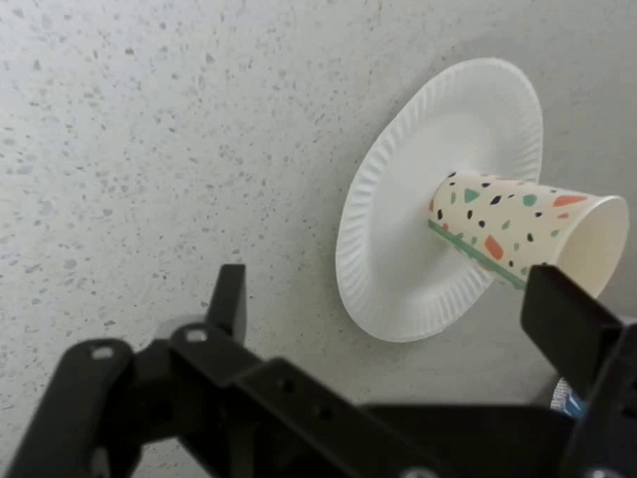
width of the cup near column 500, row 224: 7.1 centimeters
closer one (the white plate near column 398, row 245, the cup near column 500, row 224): the cup
